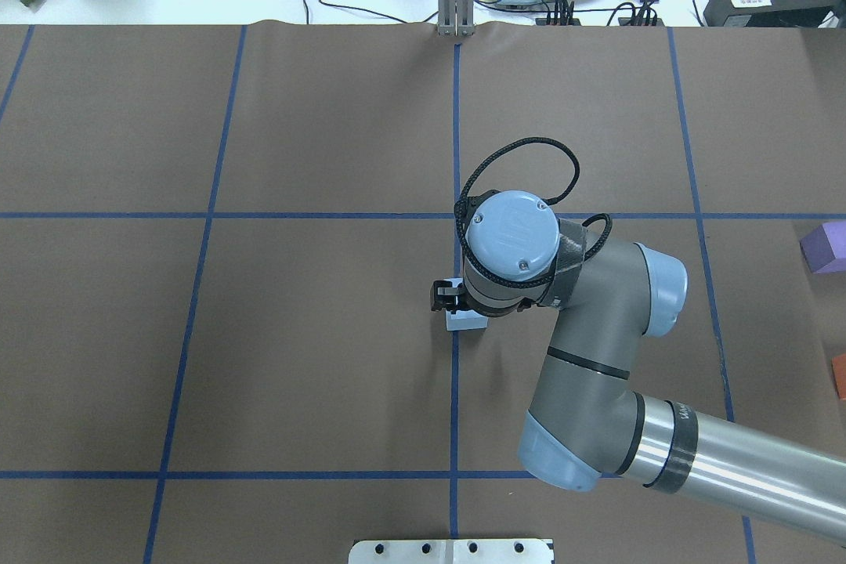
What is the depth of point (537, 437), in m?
0.469
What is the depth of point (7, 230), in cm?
87.6
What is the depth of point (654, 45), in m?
1.031
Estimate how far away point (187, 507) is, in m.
0.736
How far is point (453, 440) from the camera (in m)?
0.773
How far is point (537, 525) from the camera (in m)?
0.736
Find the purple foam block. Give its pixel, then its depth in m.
(833, 245), 0.822 m
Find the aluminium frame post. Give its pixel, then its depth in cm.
(455, 17), 99.1 cm
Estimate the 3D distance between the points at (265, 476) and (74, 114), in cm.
72.2
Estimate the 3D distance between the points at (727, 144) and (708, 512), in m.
0.603
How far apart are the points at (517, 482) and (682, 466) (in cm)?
34.4
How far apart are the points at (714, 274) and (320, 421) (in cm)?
64.1
